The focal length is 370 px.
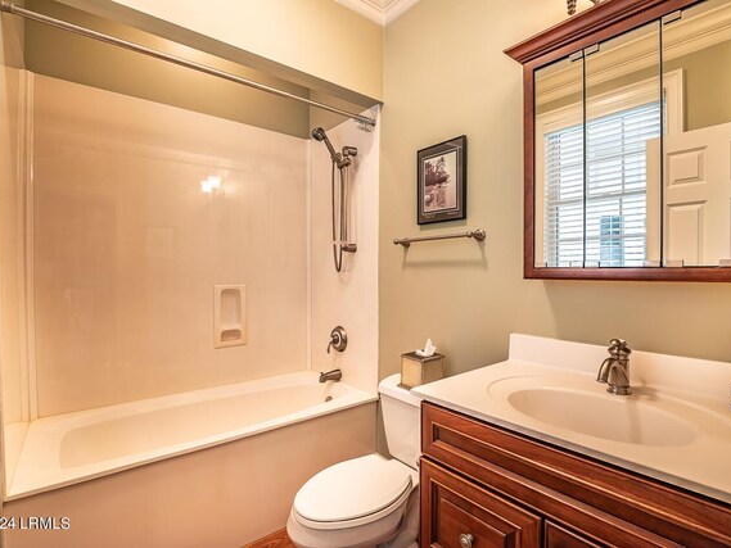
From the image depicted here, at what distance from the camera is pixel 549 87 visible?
4.28 ft

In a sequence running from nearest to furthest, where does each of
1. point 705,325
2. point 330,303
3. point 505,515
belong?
point 505,515, point 705,325, point 330,303

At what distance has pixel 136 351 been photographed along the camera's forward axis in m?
2.12

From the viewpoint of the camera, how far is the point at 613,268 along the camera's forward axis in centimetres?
114

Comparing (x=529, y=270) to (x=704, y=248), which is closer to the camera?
(x=704, y=248)

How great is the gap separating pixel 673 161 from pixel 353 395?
1.76 meters

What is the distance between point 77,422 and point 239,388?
2.62ft

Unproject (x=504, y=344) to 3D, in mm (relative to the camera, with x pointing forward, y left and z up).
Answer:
(1505, -568, -288)

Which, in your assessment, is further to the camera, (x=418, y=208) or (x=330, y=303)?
(x=330, y=303)

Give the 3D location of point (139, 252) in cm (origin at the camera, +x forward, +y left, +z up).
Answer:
(212, 125, 12)

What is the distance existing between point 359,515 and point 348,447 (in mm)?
758

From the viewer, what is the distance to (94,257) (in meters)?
2.00

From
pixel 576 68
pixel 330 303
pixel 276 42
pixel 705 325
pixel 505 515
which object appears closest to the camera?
pixel 505 515

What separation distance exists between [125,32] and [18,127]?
77 cm

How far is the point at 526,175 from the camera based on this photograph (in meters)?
1.37

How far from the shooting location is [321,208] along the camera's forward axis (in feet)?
8.59

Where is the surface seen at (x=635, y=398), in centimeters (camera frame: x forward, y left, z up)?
(102, -76, -35)

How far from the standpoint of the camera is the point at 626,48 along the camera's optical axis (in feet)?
3.65

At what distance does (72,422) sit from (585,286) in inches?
93.4

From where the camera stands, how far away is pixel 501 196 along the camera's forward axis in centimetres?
152

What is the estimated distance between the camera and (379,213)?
2131 mm

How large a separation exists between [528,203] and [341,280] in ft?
4.49

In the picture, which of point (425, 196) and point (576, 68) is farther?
point (425, 196)
